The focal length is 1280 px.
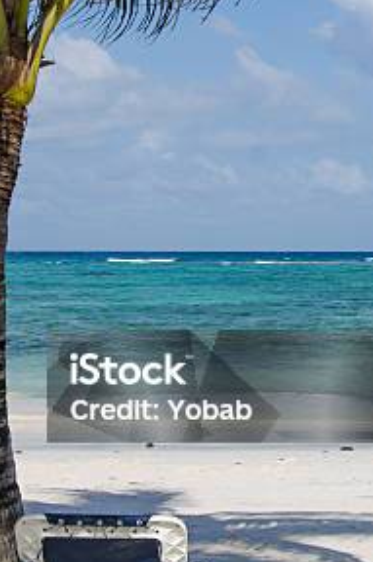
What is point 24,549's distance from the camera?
541 centimetres

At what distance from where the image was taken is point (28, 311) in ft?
167

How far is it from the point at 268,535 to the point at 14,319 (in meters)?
40.0

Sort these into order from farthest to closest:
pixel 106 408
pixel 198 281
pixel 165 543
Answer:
pixel 198 281, pixel 106 408, pixel 165 543

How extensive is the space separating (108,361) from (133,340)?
251 inches

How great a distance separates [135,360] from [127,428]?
14678 mm

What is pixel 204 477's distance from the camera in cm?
1238

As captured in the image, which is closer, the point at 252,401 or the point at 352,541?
the point at 352,541

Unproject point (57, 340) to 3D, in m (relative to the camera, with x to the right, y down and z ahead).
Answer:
(-4.10, 1.89, 40.91)

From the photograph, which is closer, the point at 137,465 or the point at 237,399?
the point at 137,465

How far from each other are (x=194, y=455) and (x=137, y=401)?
11.8 meters

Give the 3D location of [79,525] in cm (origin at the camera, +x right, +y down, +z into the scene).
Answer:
(-45, 102, 542)

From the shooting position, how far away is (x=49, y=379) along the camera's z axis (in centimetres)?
2915

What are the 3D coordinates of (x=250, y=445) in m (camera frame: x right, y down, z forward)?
(0.82, 2.11, 16.69)

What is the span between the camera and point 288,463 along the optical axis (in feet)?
45.9

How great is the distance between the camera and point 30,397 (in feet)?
81.2

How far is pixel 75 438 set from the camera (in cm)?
1873

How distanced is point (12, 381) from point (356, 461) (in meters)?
14.7

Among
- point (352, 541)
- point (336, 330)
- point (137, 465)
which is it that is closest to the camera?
point (352, 541)

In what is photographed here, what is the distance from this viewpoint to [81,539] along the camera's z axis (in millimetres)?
5337

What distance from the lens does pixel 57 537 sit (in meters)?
5.35

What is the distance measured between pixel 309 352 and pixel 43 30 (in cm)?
3063

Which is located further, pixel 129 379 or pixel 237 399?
pixel 129 379
